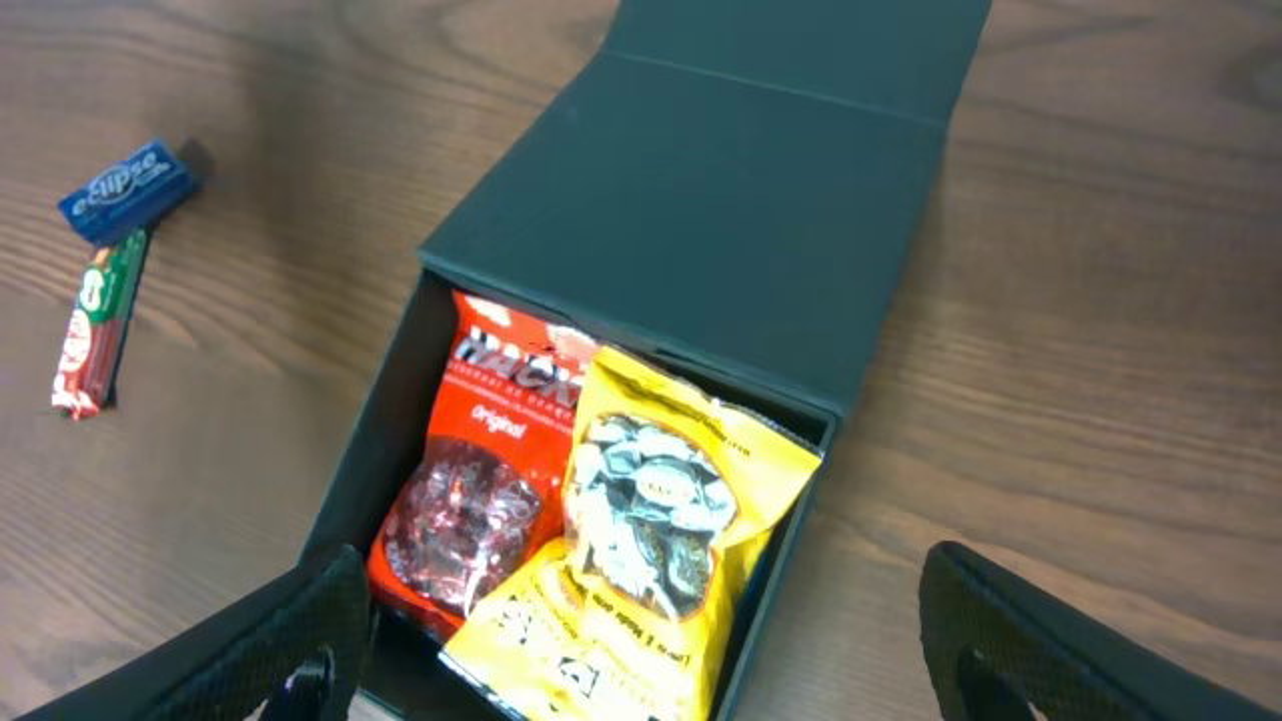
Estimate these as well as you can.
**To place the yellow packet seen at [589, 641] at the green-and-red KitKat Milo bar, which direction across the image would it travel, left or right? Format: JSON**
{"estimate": "left"}

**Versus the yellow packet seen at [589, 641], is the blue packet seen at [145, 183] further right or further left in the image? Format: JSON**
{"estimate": "left"}

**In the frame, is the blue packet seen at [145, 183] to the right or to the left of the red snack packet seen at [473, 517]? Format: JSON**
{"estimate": "left"}

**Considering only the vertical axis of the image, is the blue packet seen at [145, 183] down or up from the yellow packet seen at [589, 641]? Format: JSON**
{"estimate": "up"}

